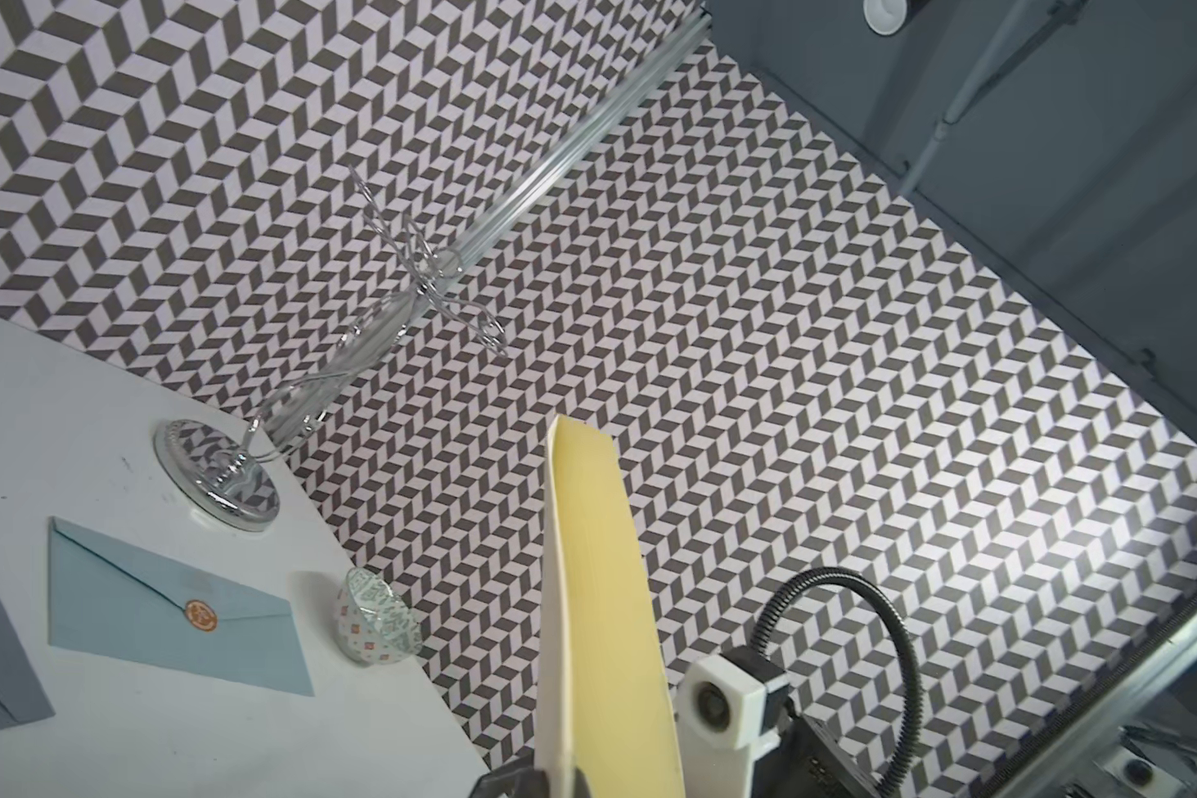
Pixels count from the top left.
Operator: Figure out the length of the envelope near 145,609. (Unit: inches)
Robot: 8 inches
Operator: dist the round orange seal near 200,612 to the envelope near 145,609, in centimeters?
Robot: 5 centimeters
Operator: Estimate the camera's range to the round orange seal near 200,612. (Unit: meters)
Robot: 0.46 meters
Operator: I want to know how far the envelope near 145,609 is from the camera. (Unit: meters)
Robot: 0.42 meters
